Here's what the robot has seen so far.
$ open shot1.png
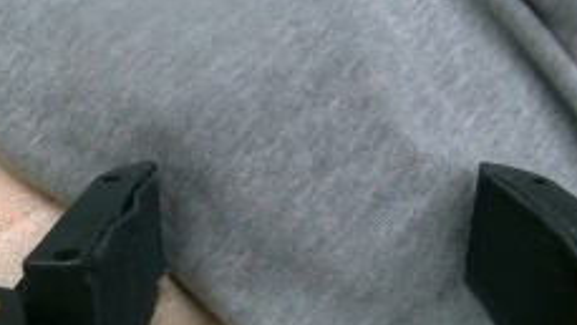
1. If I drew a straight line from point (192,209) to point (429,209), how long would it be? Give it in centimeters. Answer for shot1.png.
4.1
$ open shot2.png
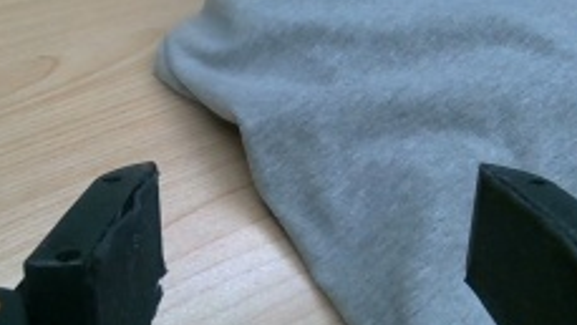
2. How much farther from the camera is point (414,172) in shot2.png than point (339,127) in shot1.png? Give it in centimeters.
8.9
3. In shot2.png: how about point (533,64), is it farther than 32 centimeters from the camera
no
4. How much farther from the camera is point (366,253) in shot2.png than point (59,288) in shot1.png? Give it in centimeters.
12.2
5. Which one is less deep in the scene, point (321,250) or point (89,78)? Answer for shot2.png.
point (321,250)
